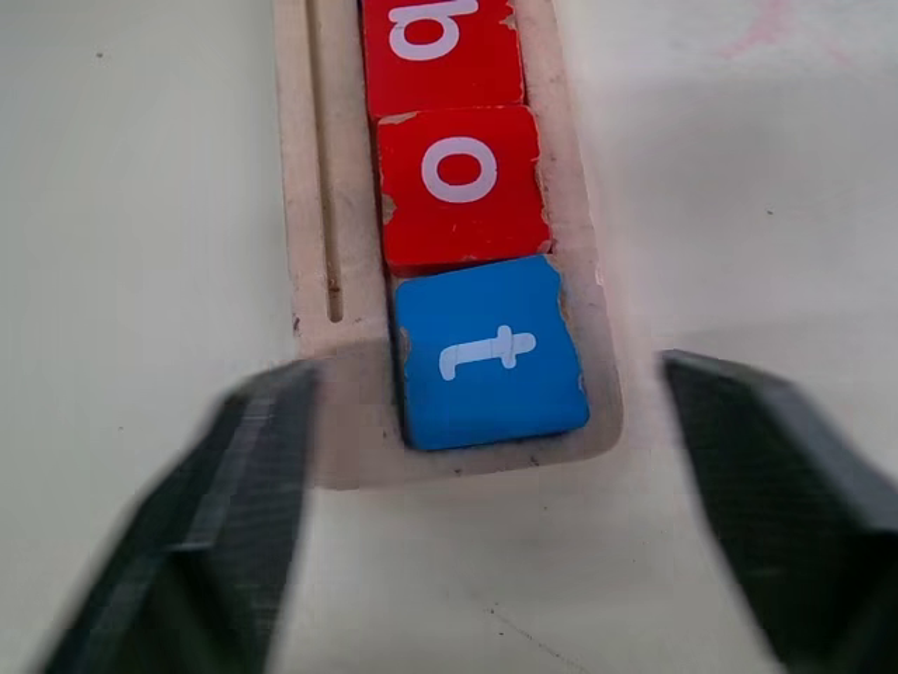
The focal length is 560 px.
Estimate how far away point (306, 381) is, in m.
0.096
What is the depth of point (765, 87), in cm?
11.4
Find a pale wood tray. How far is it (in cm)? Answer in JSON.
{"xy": [341, 322], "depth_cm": 10.7}
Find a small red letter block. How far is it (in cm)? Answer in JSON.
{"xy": [441, 55], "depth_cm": 11.0}
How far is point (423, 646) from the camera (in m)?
0.095
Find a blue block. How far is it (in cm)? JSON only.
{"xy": [491, 368], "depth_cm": 9.7}
